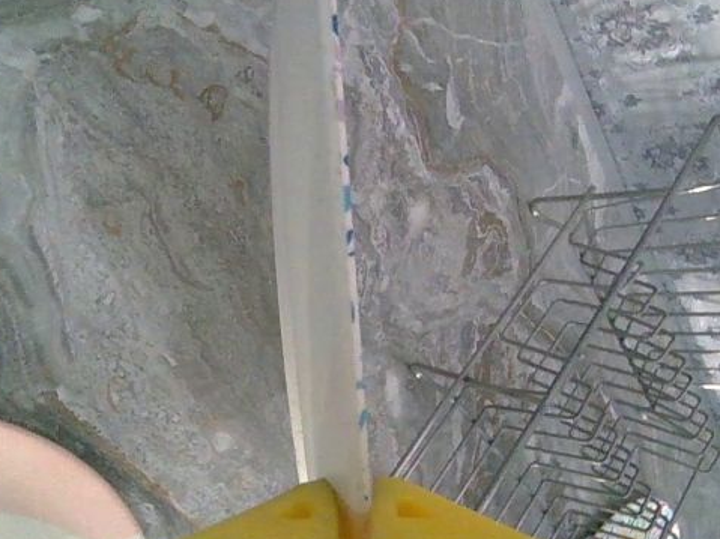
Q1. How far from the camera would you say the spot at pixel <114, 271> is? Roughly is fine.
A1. 10 inches

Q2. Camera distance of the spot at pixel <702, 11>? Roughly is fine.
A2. 15 inches

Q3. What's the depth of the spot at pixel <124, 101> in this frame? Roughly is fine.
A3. 10 inches

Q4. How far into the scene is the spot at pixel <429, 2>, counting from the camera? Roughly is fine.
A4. 14 inches

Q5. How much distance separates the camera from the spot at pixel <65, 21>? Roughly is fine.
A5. 9 inches

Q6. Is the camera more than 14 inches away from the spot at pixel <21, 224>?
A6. no

